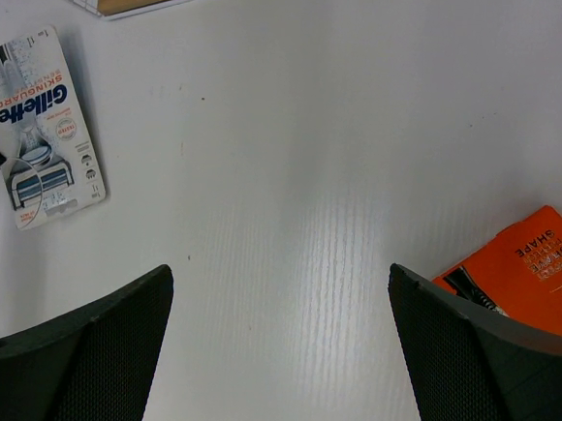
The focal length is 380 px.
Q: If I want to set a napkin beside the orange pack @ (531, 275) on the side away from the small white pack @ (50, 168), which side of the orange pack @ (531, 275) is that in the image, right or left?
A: Right.
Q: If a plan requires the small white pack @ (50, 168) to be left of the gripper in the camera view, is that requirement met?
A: Yes.
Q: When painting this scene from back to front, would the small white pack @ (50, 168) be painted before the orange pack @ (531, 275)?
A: Yes.
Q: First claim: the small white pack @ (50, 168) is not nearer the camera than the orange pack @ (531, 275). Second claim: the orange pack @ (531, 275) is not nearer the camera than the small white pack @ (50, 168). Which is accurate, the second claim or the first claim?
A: The first claim.
